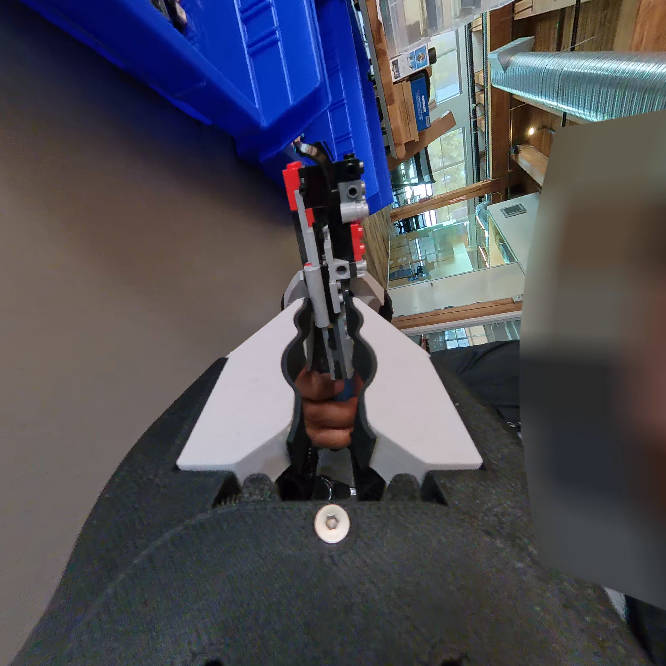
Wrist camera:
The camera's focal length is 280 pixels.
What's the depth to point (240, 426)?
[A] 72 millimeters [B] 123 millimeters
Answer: A
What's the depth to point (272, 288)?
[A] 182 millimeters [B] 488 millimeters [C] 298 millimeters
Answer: C
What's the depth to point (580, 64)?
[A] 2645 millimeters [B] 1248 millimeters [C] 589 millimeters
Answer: A
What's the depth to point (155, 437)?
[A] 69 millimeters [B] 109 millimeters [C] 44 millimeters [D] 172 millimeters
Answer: A
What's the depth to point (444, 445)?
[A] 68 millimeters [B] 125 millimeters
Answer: A
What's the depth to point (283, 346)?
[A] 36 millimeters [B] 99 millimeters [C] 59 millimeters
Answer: B
